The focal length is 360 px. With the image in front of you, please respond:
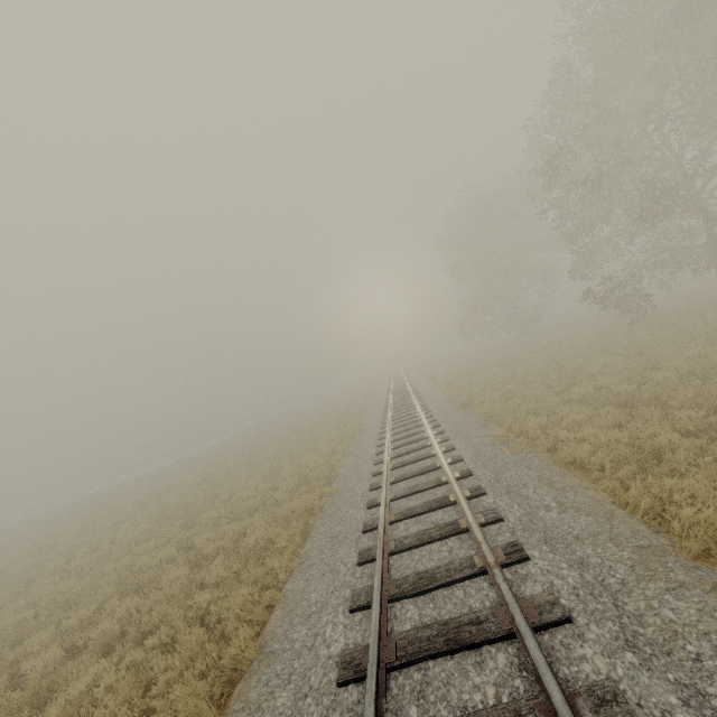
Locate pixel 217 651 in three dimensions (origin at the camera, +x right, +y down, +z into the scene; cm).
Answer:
(-238, 495, 606)

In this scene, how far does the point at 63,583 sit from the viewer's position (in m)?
11.3

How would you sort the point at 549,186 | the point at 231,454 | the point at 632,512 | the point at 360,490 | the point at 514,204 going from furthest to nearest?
1. the point at 514,204
2. the point at 231,454
3. the point at 549,186
4. the point at 360,490
5. the point at 632,512

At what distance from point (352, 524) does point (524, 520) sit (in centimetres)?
360

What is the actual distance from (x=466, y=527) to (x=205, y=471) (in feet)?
83.2

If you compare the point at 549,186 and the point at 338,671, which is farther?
the point at 549,186

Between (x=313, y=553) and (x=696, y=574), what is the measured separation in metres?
5.95

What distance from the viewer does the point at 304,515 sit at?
10109mm

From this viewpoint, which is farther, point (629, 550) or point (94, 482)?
point (94, 482)

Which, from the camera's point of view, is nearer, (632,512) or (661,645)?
(661,645)

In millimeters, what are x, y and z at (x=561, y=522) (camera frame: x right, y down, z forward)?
(3055, 2466, 5387)

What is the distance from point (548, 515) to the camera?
5.68 m

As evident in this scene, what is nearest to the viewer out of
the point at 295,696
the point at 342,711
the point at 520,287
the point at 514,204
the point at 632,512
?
the point at 342,711

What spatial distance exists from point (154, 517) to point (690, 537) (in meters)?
18.3

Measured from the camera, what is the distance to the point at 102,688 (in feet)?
18.5

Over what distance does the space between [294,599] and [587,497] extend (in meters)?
5.10

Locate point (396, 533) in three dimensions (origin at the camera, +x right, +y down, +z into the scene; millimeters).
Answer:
(685, 3200, 6543)

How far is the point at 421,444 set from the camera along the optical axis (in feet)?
37.9

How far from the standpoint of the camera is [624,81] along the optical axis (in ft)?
59.1

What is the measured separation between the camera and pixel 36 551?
61.1ft

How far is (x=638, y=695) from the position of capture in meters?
2.75

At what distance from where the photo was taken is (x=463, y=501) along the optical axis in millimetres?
6324
